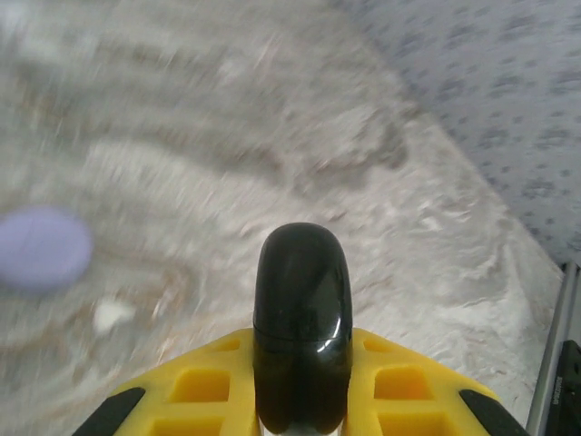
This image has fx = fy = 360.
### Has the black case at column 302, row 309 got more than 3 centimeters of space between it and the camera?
Yes.

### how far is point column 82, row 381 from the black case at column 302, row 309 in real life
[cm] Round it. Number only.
18

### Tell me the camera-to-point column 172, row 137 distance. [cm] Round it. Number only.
30

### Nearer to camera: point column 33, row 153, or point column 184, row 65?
point column 33, row 153

